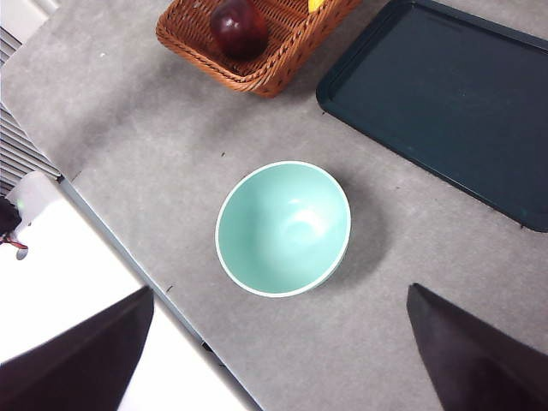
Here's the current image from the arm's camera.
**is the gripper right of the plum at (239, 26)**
yes

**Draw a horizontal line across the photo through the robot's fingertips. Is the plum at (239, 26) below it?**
no

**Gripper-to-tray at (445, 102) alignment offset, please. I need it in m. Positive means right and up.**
0.158, 0.029

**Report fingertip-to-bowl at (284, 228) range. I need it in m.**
0.254

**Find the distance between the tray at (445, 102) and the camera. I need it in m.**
0.372

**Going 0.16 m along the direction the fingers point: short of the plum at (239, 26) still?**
yes

